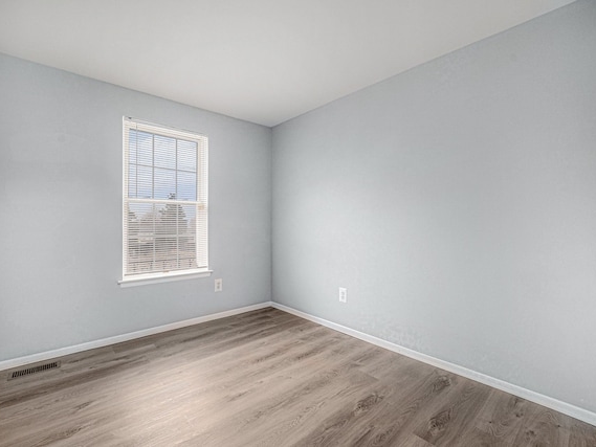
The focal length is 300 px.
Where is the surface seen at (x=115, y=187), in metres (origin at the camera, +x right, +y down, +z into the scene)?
(-1.75, -0.34, 2.83)

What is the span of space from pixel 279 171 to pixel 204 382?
2.64 m

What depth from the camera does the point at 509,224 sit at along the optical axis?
2069 mm

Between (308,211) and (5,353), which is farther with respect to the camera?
(308,211)

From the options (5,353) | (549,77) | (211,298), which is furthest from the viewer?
(211,298)

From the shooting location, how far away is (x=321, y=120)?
11.3 ft

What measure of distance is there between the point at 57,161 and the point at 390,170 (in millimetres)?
2917

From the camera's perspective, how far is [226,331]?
3.17 meters

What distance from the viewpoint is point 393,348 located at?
2724 mm

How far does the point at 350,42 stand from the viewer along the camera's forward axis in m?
2.24

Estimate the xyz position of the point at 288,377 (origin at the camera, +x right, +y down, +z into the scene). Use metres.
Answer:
(-0.07, 1.16, 2.27)

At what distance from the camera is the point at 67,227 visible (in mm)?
2561

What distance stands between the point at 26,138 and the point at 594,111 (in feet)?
13.0

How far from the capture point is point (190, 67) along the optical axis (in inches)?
100

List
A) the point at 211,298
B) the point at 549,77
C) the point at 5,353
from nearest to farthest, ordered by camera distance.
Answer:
the point at 549,77, the point at 5,353, the point at 211,298

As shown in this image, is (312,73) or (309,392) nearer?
(309,392)

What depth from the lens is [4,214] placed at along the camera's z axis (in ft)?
7.50

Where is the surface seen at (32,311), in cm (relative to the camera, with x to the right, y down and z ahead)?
(-218, 72, 240)

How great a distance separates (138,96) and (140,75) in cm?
36

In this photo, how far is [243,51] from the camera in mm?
2335

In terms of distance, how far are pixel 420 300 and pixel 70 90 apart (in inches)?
139

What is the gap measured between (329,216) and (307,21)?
6.14 feet

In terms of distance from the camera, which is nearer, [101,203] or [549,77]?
[549,77]
